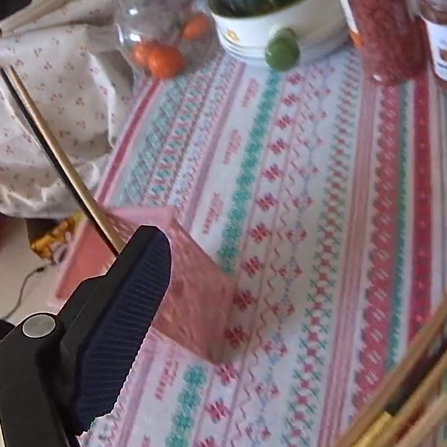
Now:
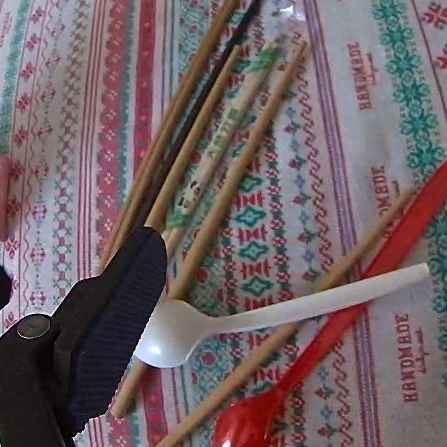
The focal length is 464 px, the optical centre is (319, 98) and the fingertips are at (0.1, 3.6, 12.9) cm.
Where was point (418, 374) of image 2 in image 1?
out of view
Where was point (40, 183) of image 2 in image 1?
[280, 321]
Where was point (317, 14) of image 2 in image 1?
out of view
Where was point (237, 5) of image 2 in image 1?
out of view
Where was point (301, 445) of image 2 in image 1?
out of view
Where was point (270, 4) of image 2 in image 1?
out of view
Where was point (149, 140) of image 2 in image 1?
[428, 309]
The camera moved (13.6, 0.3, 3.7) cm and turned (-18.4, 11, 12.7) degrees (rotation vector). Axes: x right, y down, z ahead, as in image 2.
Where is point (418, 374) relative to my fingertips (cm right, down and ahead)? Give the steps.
Same point in image 1: out of view, so can't triangulate
Depth ≈ 17.3 cm
Right of the camera ≈ 4.3 cm
Down from the camera ≈ 12.0 cm
Offset = (right, down, depth) - fingertips = (4.3, 12.0, 17.3) - (0.1, 3.6, 12.9) = (4.2, 8.4, 4.4) cm
Would closing now pinch that exact spot? no
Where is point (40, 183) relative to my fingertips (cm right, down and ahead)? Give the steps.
Same point in image 1: (280, 321)
Lens distortion: too large to triangulate
Depth ≈ 28.3 cm
Right of the camera ≈ -19.8 cm
Down from the camera ≈ 6.0 cm
Offset = (right, down, depth) - fingertips = (-19.8, 6.0, 28.3) - (0.1, 3.6, 12.9) = (-19.9, 2.4, 15.4) cm
Would closing now pinch that exact spot? no
